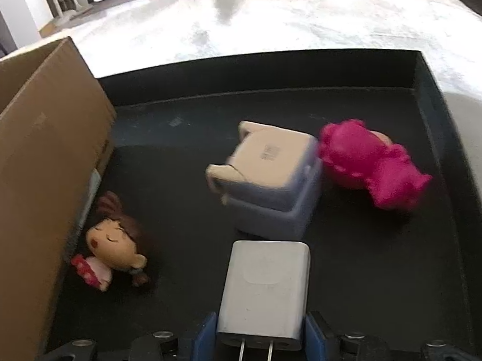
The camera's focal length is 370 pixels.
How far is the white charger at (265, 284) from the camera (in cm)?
13.4
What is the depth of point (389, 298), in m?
0.15
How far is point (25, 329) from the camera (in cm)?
14.5
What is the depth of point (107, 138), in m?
0.25
